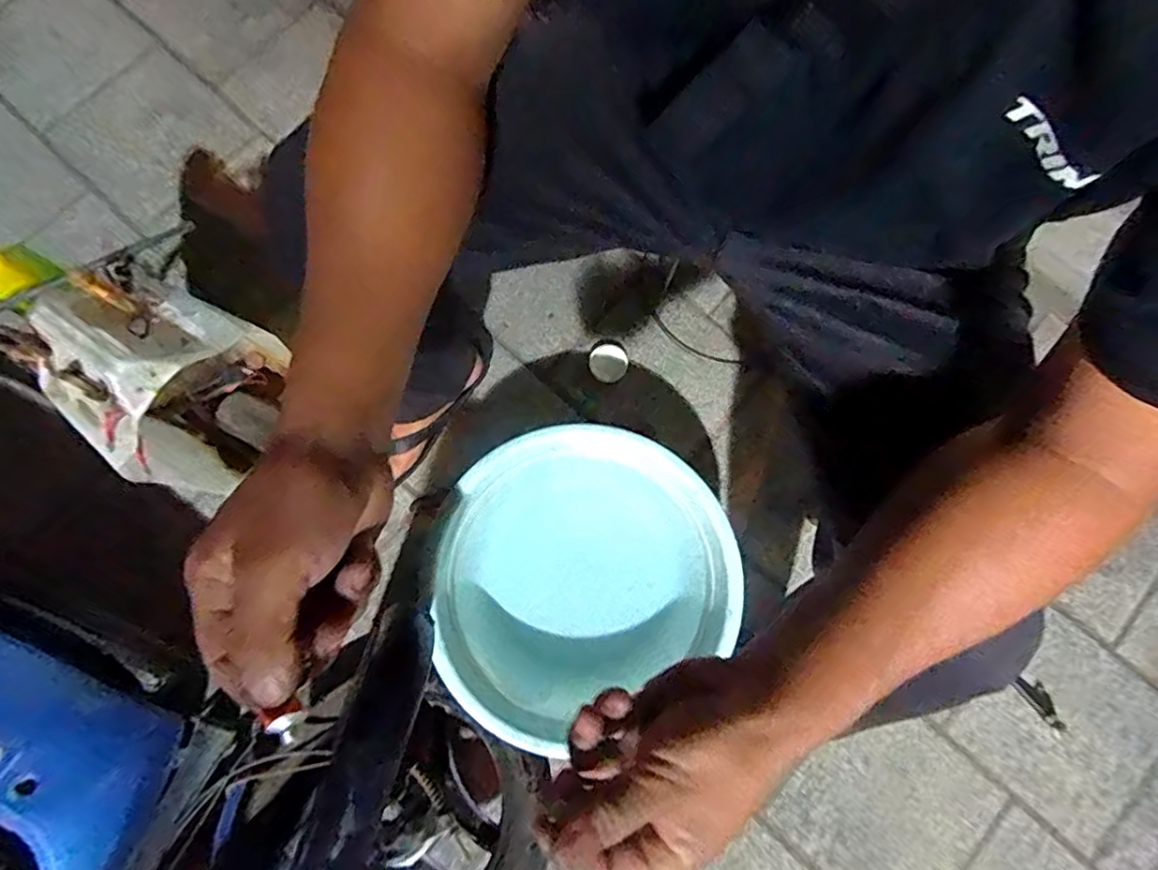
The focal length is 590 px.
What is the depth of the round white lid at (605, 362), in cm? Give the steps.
Endpoints: (608, 339), (608, 384)
Actual size: about 7.0 cm
Size in pixels = 384 - 339 = 45 px
Distance = focal length * actual size / size in pixels = 590 * 7.0 / 45 = 91.8 cm
